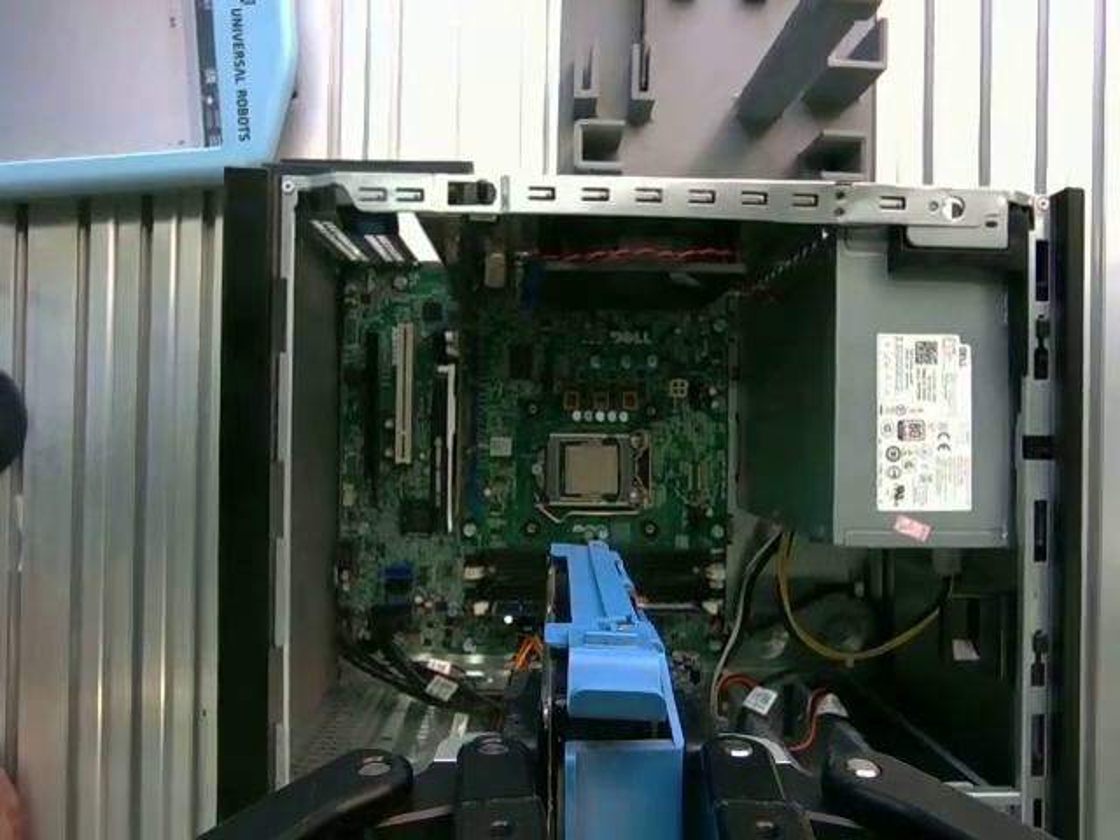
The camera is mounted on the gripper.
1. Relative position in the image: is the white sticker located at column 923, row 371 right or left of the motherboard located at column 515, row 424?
right
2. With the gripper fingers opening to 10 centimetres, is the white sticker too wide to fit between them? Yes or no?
No.
